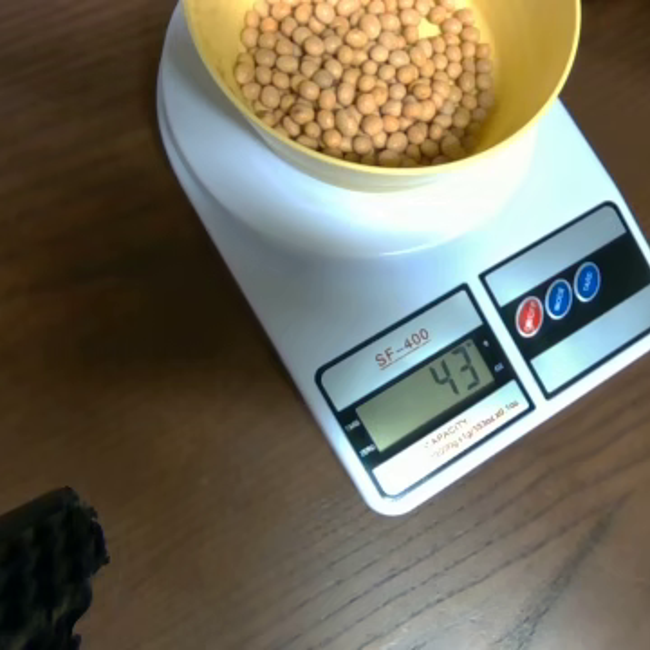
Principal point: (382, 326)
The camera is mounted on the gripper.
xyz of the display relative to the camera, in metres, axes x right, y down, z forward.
(0.018, 0.024, 0.220)

